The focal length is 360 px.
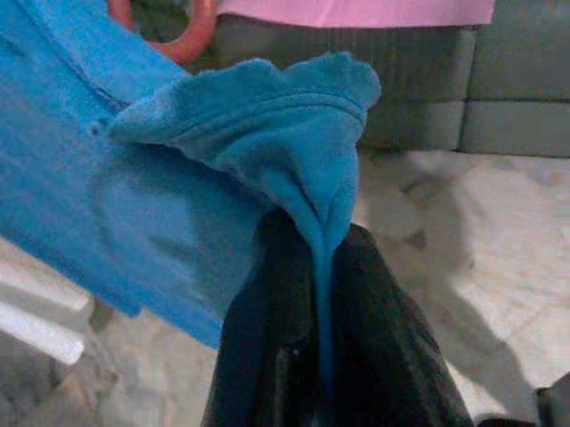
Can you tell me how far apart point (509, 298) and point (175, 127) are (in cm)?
80.4

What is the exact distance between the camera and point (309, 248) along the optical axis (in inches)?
2.79

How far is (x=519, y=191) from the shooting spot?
2.765 ft

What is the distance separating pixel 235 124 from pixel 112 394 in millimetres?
952

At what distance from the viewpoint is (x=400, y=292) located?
0.209ft

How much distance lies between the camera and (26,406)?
0.882 meters

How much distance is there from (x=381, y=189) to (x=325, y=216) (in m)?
0.918

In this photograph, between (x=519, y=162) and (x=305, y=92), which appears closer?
(x=305, y=92)

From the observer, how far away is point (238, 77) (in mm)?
79

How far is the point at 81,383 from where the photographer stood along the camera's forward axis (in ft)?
2.859

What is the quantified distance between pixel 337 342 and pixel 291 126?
44 millimetres

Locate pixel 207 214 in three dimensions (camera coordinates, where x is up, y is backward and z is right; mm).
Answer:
(0, -110, -24)

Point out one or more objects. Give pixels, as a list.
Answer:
- red hanger [183, 36]

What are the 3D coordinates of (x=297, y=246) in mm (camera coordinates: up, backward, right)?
(-6, -70, 2)

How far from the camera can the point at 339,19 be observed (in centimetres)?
69.1

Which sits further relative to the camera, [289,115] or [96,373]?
[96,373]

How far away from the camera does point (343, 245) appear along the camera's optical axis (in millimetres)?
72

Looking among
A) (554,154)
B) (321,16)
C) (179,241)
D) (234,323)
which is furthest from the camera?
(554,154)
